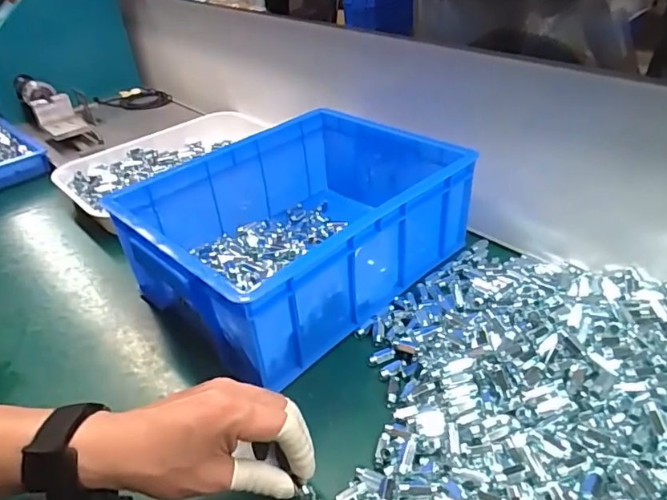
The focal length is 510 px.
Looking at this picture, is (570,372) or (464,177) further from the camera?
(464,177)

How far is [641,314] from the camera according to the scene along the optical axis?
1.526 feet

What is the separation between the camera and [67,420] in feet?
1.116

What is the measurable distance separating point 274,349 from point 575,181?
1.189 feet

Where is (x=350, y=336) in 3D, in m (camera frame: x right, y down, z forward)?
(0.018, 0.089, 0.521)

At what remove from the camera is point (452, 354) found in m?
0.464

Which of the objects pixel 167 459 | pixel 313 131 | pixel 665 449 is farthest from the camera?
pixel 313 131

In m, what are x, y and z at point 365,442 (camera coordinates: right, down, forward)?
(0.027, 0.160, 0.422)

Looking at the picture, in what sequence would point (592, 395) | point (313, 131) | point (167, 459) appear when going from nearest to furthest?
1. point (167, 459)
2. point (592, 395)
3. point (313, 131)

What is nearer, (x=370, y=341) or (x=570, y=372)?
(x=570, y=372)

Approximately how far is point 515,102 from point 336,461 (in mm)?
407

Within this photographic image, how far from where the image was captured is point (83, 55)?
1.185 metres

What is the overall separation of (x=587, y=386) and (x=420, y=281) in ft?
0.696

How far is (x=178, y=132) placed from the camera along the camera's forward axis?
919 millimetres

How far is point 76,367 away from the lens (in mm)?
532

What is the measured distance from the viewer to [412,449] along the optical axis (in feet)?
1.326

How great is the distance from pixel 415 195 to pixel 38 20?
1.016 metres

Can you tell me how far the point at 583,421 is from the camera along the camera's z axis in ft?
1.288

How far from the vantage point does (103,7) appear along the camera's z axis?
112.9 cm

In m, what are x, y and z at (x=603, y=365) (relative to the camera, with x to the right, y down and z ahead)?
(0.222, 0.095, 0.417)

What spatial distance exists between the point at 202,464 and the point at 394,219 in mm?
286

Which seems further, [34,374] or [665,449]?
[34,374]

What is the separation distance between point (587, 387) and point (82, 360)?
48.9 cm
